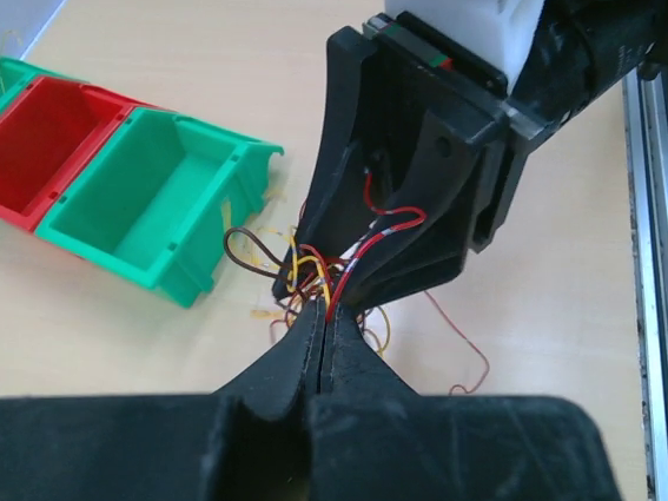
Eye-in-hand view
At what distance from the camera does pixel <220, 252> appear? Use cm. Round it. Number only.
42

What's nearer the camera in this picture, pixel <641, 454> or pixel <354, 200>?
pixel <354, 200>

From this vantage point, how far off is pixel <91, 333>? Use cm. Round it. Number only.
41

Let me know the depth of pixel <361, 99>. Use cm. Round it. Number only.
16

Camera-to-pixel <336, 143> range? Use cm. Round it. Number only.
18

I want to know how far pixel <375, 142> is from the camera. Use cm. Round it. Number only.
18

